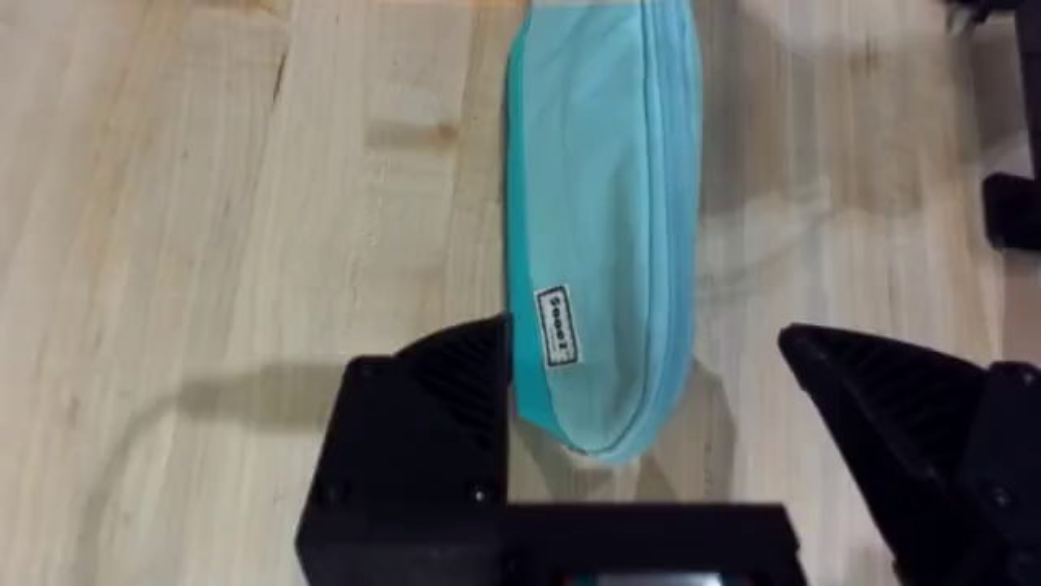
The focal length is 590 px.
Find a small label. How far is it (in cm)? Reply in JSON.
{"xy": [550, 298], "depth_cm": 26.6}
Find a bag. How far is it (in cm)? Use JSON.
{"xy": [605, 65], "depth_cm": 24.8}
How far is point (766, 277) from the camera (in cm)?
32.5
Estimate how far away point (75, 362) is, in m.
0.254
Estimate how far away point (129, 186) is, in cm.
27.5
